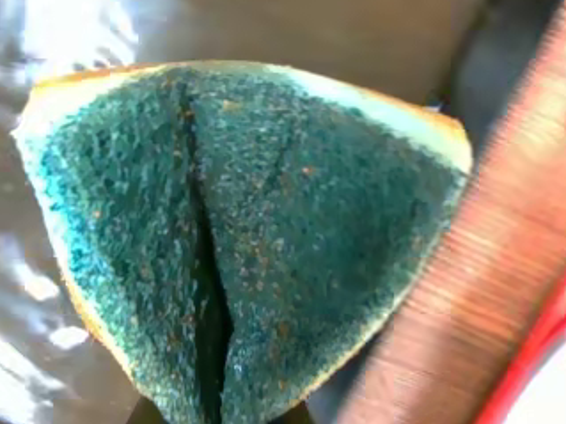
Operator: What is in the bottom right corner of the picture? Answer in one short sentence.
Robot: It's part of something white with a bright red edge, but too little shows to say what it is.
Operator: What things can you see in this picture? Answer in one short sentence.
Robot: A folded green sponge with pale edges, a reddish-brown wood-like surface, a shiny greyish-brown surface, and part of a red-and-white object.
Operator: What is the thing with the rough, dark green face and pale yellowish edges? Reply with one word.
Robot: Sponge
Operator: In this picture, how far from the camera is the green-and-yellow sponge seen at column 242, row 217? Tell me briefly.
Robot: 7 cm, roughly.
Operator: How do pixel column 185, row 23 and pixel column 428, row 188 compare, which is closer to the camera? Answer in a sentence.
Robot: Pixel column 428, row 188 is the nearer one.
